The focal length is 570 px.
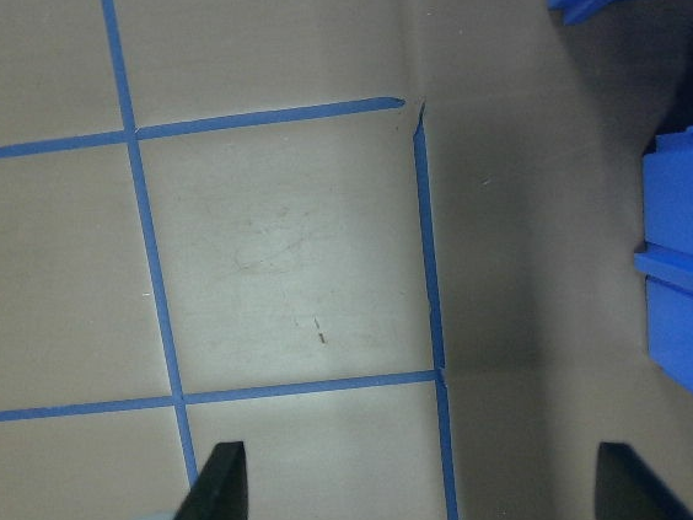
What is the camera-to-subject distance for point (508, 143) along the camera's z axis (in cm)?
46.8

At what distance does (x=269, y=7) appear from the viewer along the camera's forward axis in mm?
465

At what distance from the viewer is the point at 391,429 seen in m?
0.52

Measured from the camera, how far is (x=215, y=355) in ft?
1.70

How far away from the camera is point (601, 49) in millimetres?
451

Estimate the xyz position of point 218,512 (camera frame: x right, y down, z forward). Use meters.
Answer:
(-0.027, 0.052, 0.118)

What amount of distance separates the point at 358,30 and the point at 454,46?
78 mm

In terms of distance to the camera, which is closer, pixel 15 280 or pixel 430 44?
pixel 430 44

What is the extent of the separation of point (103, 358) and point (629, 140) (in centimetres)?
49.5

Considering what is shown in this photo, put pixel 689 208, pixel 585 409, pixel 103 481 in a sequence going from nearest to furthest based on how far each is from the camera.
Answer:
pixel 689 208
pixel 585 409
pixel 103 481

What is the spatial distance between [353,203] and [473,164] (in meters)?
0.11

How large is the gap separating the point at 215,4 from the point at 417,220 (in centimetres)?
24.0

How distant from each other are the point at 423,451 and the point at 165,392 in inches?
9.60

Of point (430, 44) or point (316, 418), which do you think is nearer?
point (430, 44)

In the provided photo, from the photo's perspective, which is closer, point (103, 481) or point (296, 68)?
point (296, 68)

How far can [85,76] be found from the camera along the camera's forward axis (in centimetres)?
48.4

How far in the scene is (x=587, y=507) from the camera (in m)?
0.52

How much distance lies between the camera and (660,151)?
1.432 ft

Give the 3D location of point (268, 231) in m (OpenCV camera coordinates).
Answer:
(-0.067, -0.024, 0.495)

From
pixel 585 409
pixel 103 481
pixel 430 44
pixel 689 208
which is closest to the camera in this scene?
pixel 689 208

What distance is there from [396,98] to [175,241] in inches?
8.89

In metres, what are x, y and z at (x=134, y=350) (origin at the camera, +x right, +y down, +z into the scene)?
(-0.193, 0.083, 0.522)

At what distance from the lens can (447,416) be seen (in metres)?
0.51
